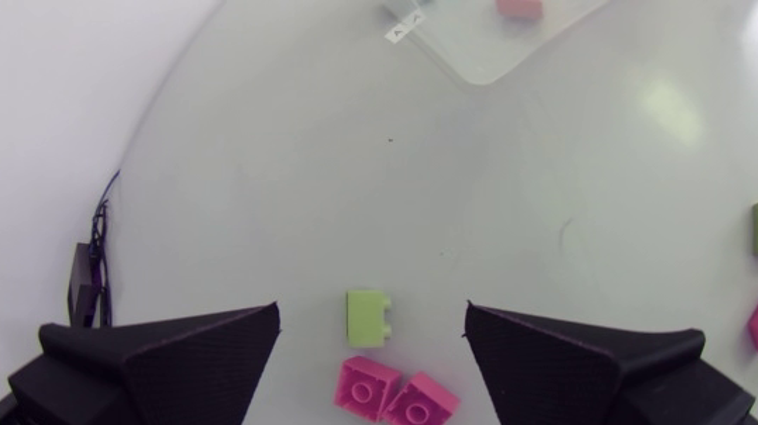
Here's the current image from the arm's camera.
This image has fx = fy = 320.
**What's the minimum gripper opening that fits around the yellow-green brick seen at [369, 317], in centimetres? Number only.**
1.9

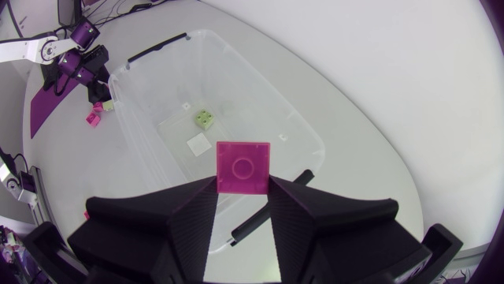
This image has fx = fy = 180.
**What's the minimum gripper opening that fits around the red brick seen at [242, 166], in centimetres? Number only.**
3.0

